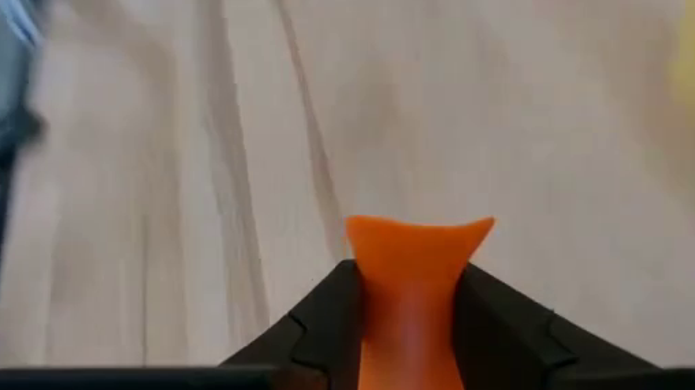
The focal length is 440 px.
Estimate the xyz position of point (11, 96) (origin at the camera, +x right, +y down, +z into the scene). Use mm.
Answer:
(-284, -83, 381)

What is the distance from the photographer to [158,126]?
0.998 ft

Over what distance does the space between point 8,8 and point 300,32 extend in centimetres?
30.2

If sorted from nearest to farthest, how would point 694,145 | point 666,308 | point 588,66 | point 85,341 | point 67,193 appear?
1. point 666,308
2. point 694,145
3. point 588,66
4. point 85,341
5. point 67,193

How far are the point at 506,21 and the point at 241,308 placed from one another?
211 mm

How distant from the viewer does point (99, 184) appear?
0.299m

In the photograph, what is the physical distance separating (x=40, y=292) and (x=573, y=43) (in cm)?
33.9

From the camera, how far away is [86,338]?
24.8cm

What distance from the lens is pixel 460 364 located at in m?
0.092

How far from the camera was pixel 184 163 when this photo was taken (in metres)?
0.281

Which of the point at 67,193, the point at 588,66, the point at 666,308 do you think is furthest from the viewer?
the point at 67,193

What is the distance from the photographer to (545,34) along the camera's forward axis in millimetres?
235

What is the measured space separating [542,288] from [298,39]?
214 mm

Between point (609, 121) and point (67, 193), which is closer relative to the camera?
point (609, 121)

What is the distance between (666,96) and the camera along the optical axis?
0.199 m

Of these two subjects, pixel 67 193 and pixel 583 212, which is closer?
pixel 583 212

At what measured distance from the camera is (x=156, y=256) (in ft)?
0.841

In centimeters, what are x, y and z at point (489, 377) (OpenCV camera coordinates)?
(2.5, 3.2, 7.7)

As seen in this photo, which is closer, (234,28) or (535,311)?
(535,311)

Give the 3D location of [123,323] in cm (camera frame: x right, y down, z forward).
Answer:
(-12.2, 7.0, 24.4)

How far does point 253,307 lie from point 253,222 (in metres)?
0.047

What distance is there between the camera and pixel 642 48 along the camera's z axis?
8.40 inches

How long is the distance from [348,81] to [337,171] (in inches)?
2.39
